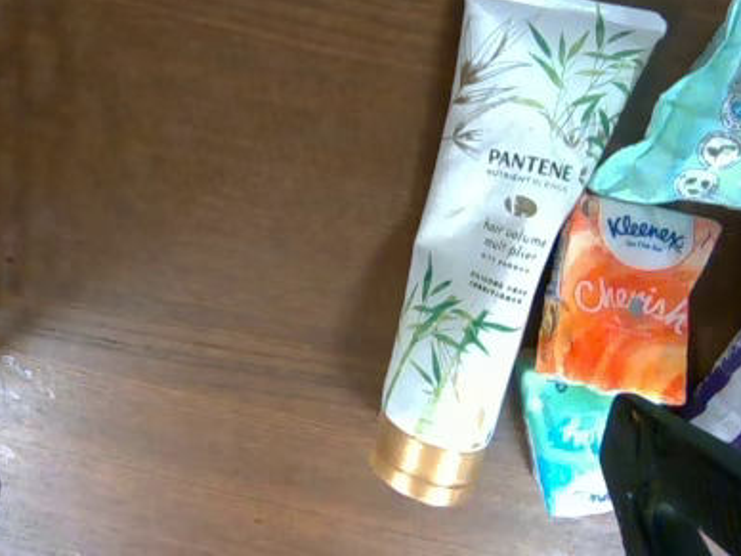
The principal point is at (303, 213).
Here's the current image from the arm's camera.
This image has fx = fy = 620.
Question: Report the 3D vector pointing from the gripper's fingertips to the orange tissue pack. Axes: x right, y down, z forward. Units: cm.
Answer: [12.9, -1.7, 14.3]

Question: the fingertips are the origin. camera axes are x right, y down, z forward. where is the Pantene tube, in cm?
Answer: [9.8, -9.6, 13.9]

